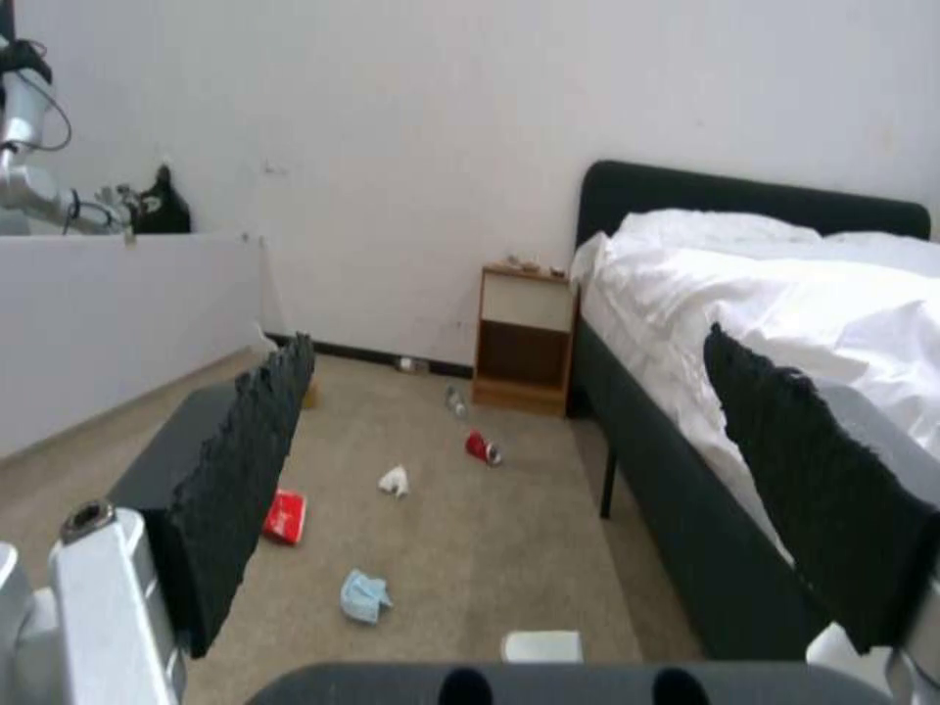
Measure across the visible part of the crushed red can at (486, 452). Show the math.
Real size ≈ 12.6 cm
Opposite edges: (467, 437), (500, 462)
Apparent size = sqrt((500 - 467)^2 + (462 - 437)^2) = 41 px
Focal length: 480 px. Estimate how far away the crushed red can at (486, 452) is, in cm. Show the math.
Distance from the camera = focal length * real size / apparent size = 480 * 12.6 / 41 = 147.5 cm
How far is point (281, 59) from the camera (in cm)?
220.1
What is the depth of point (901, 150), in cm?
202.5
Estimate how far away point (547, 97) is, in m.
2.114
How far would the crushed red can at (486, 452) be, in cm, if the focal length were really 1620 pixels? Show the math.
Distance from the camera = focal length * real size / apparent size = 1620 * 12.6 / 41 = 497.9 cm
